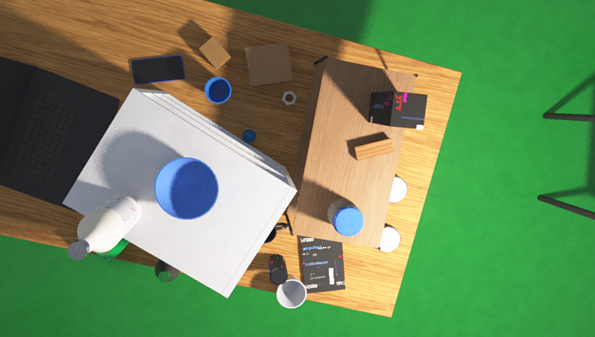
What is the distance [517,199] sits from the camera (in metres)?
2.339

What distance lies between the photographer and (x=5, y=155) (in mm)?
1441

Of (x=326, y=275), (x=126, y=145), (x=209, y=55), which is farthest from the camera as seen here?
(x=326, y=275)

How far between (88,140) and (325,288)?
0.843 metres

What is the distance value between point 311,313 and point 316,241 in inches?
34.58

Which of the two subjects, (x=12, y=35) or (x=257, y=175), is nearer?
(x=257, y=175)

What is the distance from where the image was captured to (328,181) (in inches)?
51.88

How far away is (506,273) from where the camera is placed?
7.822 feet

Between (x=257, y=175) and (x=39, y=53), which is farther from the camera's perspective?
(x=39, y=53)

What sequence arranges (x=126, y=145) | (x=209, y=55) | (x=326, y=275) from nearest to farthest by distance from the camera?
(x=126, y=145) < (x=209, y=55) < (x=326, y=275)

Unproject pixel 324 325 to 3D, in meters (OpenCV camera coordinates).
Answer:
(0.126, 0.729, 2.336)

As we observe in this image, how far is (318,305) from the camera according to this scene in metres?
2.321

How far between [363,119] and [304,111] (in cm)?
26.7

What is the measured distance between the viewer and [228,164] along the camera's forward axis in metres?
1.112

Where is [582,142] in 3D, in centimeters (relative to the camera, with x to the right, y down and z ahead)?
(131.9, -11.9, 233.0)

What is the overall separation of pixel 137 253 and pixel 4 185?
1.398 ft

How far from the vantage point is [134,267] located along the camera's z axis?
2.219 metres

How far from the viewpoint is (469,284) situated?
7.791 feet

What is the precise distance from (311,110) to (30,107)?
2.648ft

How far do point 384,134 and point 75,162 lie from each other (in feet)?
2.930

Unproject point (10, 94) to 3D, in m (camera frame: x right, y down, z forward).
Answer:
(-0.788, -0.203, 1.381)

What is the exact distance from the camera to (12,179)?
145.8 cm
